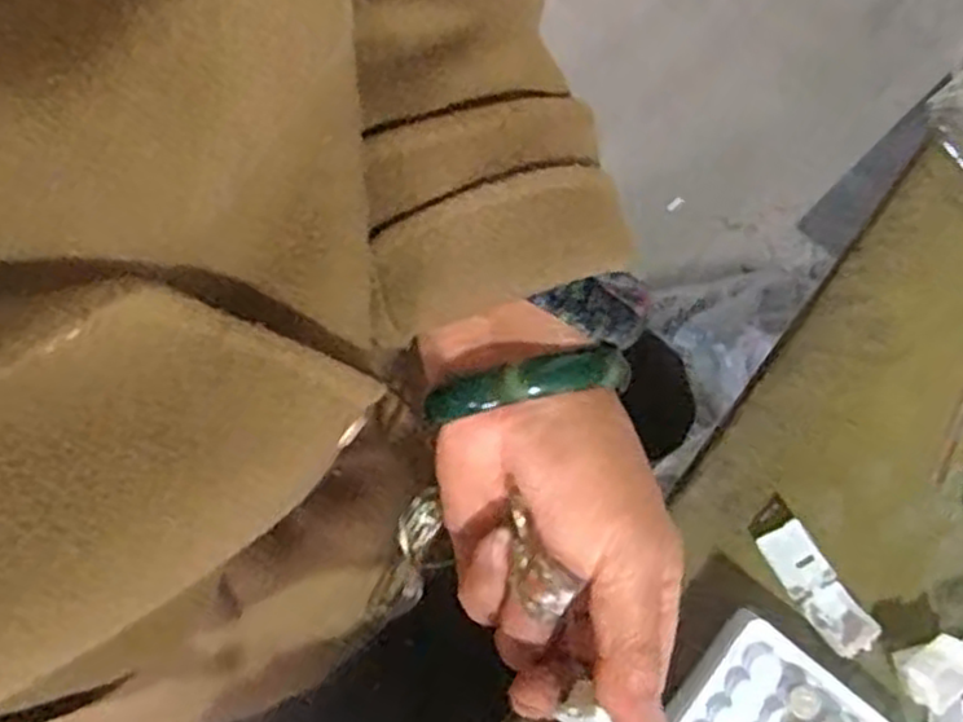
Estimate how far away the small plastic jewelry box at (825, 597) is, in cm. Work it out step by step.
Endpoints: (772, 529), (866, 653)
Physical size ≈ 6.2 cm
Size in pixels = sqrt((866 - 772)^2 + (653 - 529)^2) = 156 px
Focal length ≈ 900 px
Distance from the camera = focal length * physical size / size in pixels = 900 * 6.2 / 156 = 35.8 cm
